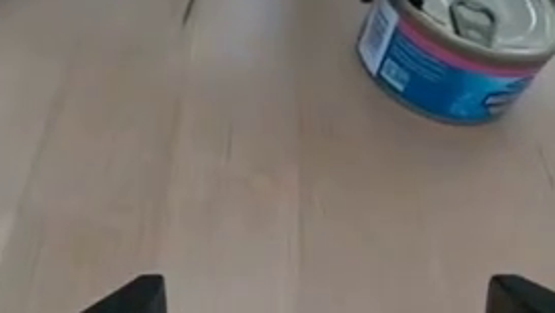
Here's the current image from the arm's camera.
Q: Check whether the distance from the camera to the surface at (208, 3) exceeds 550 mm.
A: no
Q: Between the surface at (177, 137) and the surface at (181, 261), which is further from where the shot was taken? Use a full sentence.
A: Between the surface at (181, 261) and the surface at (177, 137), the one lying at greater depth is the surface at (177, 137).
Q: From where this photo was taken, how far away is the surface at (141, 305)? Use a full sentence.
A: The surface at (141, 305) has a depth from the camera of 92 mm.
